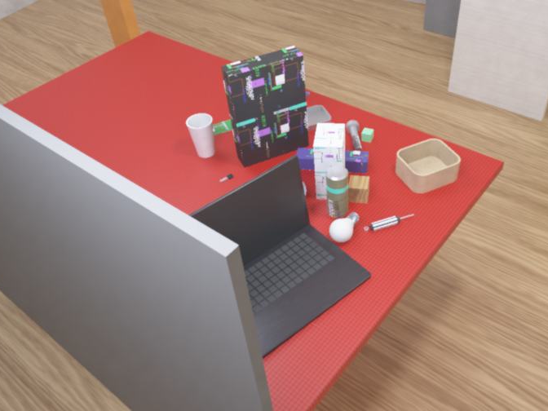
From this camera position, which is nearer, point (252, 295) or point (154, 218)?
point (154, 218)

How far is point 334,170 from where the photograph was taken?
127.9 centimetres

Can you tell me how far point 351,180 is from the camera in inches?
54.16

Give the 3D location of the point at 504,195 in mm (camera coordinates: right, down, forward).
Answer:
(1005, -44, 2308)

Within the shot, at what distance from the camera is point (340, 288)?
1.179 m

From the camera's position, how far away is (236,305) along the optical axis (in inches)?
24.90

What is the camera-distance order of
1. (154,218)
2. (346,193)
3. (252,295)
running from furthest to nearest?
(346,193) → (252,295) → (154,218)

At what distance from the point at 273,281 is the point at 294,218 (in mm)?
169

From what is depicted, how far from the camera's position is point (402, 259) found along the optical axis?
123.4 centimetres

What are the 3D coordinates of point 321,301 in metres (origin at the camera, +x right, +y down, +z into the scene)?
(0.103, 0.206, 1.159)

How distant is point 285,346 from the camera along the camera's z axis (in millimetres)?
1102

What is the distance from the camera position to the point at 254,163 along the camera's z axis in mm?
1534

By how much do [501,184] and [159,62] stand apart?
60.63 inches

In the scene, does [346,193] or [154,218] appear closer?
[154,218]

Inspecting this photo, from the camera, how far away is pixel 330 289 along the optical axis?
1.178 metres

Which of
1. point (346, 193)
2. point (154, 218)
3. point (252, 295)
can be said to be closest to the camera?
point (154, 218)

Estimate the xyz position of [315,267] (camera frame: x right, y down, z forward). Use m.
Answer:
(0.096, 0.140, 1.228)

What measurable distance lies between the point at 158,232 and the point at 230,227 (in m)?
0.524

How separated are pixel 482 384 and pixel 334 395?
47.6 centimetres

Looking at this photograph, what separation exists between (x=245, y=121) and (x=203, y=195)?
227 millimetres

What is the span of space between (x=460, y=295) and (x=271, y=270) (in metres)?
1.016

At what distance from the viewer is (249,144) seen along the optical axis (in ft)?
4.879
